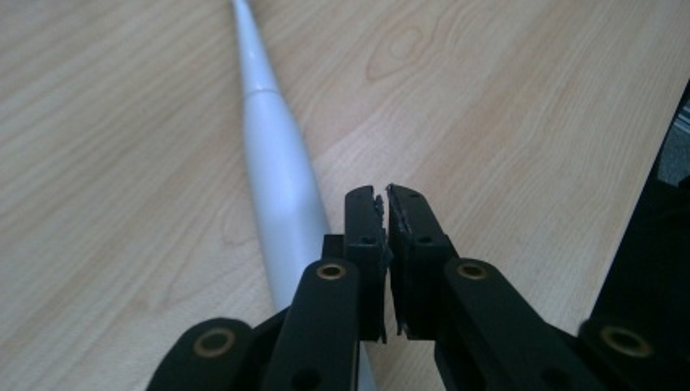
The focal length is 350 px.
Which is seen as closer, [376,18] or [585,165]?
[585,165]

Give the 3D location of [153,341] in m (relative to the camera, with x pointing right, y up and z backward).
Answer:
(-0.064, -0.049, -0.117)

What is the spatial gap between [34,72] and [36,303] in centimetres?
10.0

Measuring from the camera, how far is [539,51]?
0.188 meters

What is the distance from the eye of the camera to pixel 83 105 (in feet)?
0.483

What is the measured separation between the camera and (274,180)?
129 mm

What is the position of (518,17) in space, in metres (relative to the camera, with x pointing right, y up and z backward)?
(0.097, 0.100, -0.197)

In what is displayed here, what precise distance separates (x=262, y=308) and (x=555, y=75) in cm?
18.2

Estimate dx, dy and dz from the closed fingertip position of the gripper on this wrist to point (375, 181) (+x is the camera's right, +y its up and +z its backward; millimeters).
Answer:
(3, 13, -35)

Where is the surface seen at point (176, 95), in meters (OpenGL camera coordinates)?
(-0.074, 0.044, -0.154)

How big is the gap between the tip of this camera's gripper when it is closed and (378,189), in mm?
35

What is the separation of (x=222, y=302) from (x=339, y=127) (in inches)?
3.35

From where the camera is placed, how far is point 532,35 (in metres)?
0.192

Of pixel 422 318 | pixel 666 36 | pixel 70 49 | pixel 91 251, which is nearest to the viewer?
pixel 422 318

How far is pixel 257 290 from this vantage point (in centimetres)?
12.7

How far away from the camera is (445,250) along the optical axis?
7.6 centimetres

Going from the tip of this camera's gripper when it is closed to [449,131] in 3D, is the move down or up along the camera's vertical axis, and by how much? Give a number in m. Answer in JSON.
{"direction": "up", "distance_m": 0.037}

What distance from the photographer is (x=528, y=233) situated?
146 mm

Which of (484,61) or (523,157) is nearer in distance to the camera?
(523,157)

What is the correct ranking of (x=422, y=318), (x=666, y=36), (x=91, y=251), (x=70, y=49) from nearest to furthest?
(x=422, y=318)
(x=91, y=251)
(x=70, y=49)
(x=666, y=36)

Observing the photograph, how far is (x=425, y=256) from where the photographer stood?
0.076 m

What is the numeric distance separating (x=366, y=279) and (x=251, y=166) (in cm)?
7.6

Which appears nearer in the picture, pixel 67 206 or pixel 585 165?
pixel 67 206

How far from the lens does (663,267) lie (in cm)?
18.4

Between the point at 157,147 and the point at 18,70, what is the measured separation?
71mm

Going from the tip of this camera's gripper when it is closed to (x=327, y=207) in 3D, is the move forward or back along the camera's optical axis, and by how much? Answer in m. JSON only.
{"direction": "forward", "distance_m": 0.028}

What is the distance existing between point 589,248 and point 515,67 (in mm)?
96
